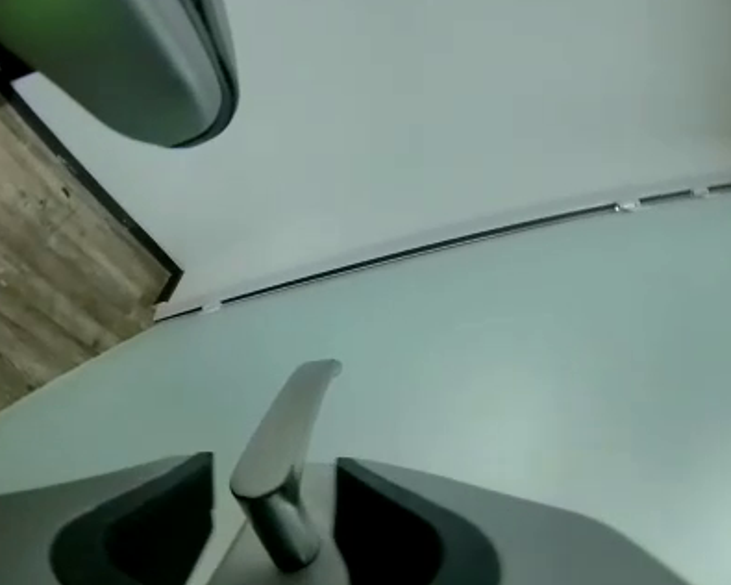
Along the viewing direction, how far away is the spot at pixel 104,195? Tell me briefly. 721 millimetres or so.
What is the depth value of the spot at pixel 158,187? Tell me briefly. Roughly 761 millimetres from the viewpoint.
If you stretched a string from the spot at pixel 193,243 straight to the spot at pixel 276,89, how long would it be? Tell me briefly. ~635 millimetres
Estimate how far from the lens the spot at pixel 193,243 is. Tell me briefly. It's about 929 millimetres away.
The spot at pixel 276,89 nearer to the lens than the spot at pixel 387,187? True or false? True.
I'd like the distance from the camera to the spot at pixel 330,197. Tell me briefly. 809 millimetres, roughly.
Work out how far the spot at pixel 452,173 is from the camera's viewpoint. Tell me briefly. 752 millimetres, roughly.
